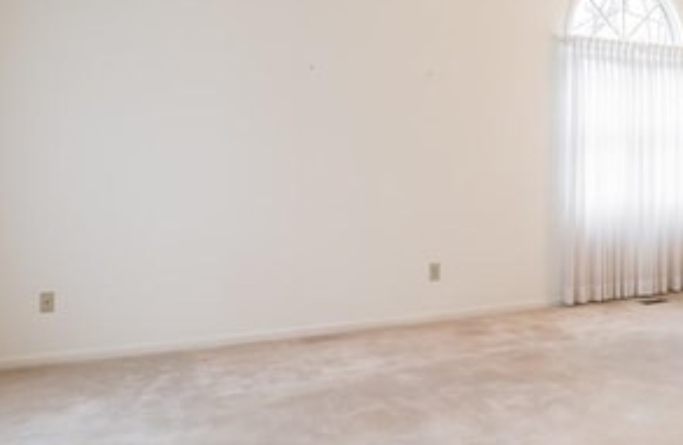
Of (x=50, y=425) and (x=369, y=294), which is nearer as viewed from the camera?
(x=50, y=425)

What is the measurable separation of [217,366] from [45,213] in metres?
1.32

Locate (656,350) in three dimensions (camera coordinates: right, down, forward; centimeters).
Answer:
(188, 76, 405)

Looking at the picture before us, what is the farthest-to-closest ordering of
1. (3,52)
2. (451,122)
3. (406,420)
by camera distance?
1. (451,122)
2. (3,52)
3. (406,420)

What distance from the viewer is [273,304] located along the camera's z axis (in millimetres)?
4658

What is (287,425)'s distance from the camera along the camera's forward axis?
3.25m

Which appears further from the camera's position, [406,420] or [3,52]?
[3,52]

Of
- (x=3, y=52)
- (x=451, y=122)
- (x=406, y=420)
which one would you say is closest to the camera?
(x=406, y=420)

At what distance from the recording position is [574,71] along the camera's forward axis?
16.7 ft

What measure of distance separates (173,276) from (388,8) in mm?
2220

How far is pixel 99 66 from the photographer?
4.25 m

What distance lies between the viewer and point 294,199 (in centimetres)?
463

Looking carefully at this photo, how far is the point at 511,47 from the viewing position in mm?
5005

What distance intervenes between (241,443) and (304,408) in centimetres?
43

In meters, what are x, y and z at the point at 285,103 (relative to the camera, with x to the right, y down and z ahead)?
(-0.34, -0.77, 4.55)

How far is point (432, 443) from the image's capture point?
2.96 m

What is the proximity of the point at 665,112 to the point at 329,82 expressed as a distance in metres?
2.84

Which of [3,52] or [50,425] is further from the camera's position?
[3,52]

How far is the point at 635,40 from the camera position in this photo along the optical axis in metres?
5.36

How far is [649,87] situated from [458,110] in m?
1.72

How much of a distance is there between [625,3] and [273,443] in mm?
4446

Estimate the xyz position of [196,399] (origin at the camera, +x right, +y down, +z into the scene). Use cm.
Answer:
(-67, 84, 365)

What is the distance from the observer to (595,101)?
17.1 feet
